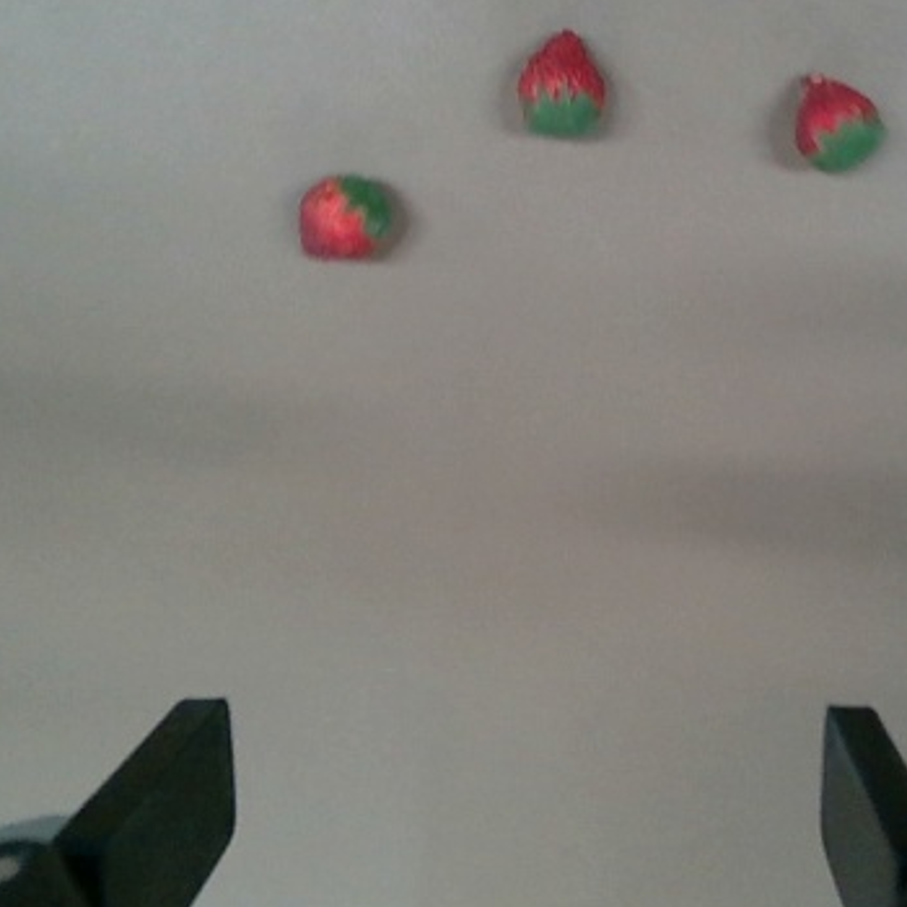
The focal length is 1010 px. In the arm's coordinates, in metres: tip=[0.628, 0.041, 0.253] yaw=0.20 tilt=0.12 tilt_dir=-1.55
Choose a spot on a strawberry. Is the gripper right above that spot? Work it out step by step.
Strawberry: pixel (838, 125)
Where the gripper would land: (585, 365)
Gap right in the image: about 0.092 m
Gap up in the image: about 0.093 m
Image right, in the arm's axes = (cos(yaw), sin(yaw)) = (cos(0.20), sin(0.20)) = (0.980, 0.199)
Image up, in the arm's axes = (-sin(yaw), cos(yaw)) = (-0.199, 0.980)
Move = gap right * image right + gap up * image up = 0.092 * (0.980, 0.199) + 0.093 * (-0.199, 0.980) = (0.072, 0.109) m
Target = tip + move = (0.628, 0.041) + (0.072, 0.109) = (0.700, 0.150) m
Distance to move = sqrt(0.072^2 + 0.109^2) = 0.131 m
Lined up (within 0.02 m)? 0.131 >= 0.02, so no
